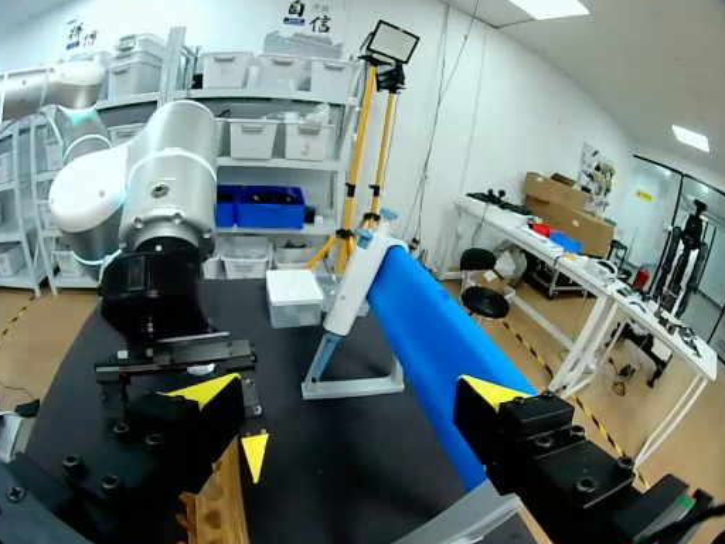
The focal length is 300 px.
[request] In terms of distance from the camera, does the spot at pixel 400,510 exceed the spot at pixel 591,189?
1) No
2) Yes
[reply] 1
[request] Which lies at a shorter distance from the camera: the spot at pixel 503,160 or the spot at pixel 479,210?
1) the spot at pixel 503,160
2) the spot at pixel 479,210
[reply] 2
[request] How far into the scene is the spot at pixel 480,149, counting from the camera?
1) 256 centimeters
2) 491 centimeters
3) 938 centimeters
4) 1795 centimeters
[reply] 1
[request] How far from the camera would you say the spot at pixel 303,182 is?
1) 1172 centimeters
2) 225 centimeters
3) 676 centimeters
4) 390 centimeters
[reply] 2
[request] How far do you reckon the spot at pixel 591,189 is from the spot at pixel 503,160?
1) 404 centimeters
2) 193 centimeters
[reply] 2
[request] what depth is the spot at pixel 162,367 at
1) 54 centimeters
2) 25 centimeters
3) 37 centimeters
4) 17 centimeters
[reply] 4
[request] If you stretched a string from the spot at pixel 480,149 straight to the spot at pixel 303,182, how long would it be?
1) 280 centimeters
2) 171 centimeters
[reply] 2
